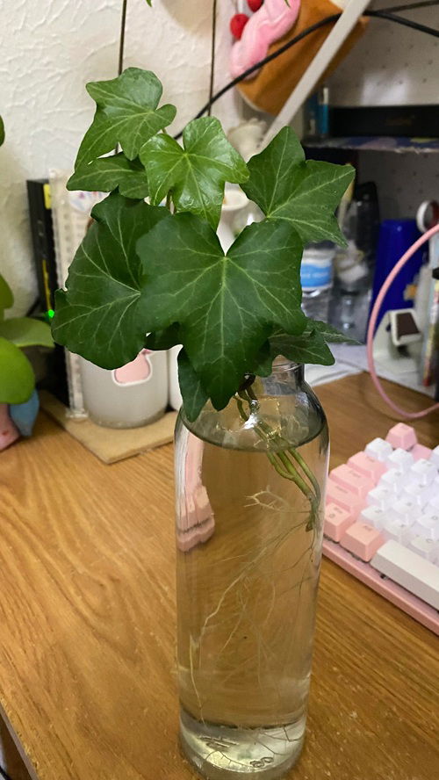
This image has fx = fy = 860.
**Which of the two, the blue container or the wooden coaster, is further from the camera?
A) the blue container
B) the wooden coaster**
A

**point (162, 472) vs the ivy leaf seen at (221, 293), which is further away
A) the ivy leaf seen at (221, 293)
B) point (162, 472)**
B

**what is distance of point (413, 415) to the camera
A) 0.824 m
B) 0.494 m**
A

